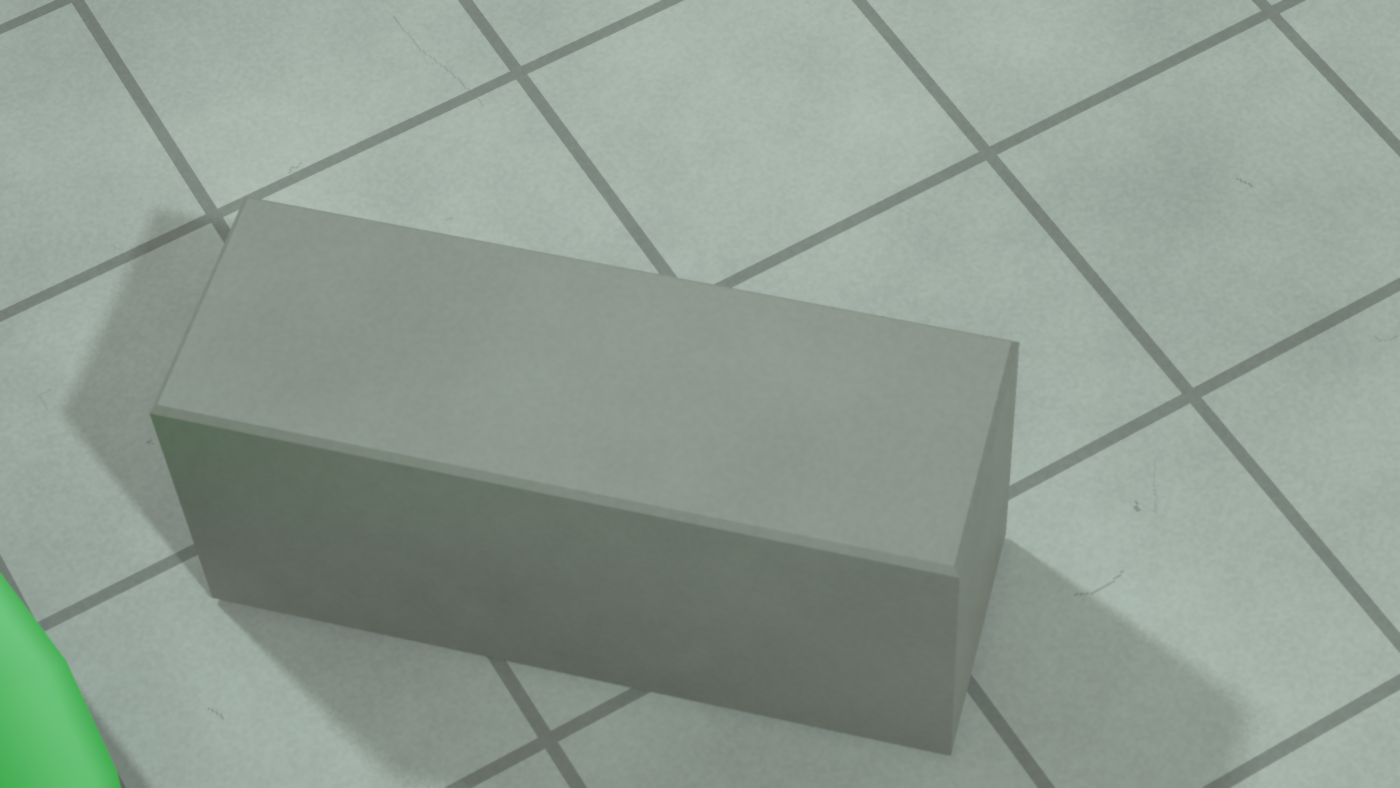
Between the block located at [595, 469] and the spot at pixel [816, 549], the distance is 27mm.
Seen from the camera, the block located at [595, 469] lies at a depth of 344mm.
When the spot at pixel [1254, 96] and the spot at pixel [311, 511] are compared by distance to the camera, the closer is the spot at pixel [311, 511].
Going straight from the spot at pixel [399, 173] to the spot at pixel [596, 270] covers 73mm.
